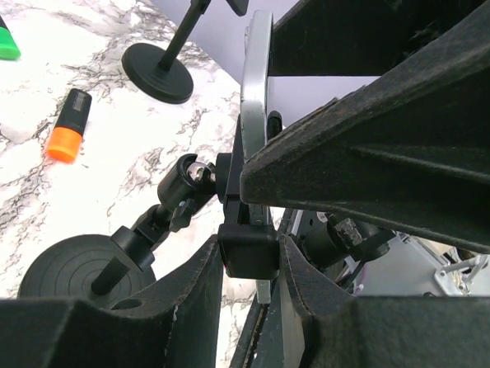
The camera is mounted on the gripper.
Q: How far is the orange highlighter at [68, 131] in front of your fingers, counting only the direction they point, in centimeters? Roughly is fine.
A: Measured along the approach axis, the fingertips are short of the orange highlighter at [68, 131] by 19 cm.
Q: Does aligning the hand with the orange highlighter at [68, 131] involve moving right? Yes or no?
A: no
